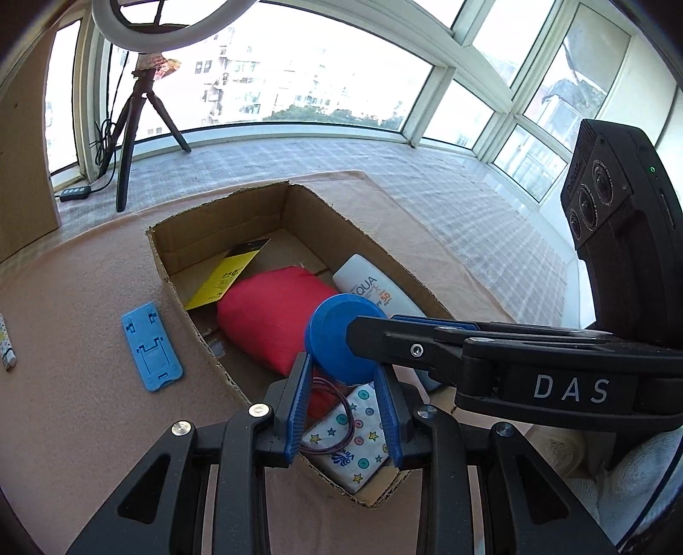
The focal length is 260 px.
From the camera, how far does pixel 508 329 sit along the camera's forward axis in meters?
0.120

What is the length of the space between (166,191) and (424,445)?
0.408 metres

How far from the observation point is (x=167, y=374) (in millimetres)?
166

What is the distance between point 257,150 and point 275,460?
0.514 metres

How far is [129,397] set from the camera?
144 mm

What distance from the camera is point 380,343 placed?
107mm

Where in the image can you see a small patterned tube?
[7,346]

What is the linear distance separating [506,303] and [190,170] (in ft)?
1.868

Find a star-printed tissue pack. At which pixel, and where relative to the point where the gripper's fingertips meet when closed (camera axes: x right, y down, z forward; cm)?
(360, 435), offset (1.2, 6.2, 2.8)

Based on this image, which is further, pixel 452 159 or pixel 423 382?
pixel 452 159

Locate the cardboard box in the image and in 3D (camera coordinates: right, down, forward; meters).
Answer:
(265, 200), at (-0.082, -0.096, 0.260)

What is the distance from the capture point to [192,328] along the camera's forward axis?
139 mm

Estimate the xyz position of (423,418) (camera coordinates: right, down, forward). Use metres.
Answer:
(0.025, 0.040, 0.074)

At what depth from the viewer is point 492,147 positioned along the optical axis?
113.6cm

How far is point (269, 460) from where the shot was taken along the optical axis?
64 millimetres

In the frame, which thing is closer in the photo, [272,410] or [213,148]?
[272,410]

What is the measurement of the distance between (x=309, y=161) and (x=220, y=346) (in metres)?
0.398

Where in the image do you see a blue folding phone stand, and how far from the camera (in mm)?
(151,346), 172 mm

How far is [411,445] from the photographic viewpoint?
6.7 cm

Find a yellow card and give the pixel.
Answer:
(226, 274)

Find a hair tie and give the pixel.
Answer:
(331, 427)

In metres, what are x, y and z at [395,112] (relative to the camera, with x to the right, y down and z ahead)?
(0.166, -0.569, 0.686)
